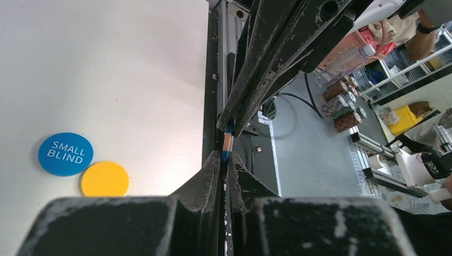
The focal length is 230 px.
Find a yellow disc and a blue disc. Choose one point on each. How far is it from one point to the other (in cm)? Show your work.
Yellow disc: pixel (105, 177), depth ≈ 26.2 cm
Blue disc: pixel (65, 154), depth ≈ 24.7 cm
Gap in the image plane ≈ 4.6 cm
Depth gap = 26.2 - 24.7 = 1.5 cm
Distance = √(gap in the image plane² + depth gap²) = √(4.6² + 1.5²) = 4.8 cm
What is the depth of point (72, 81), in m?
0.292
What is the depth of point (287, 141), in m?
0.513
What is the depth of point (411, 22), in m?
0.750
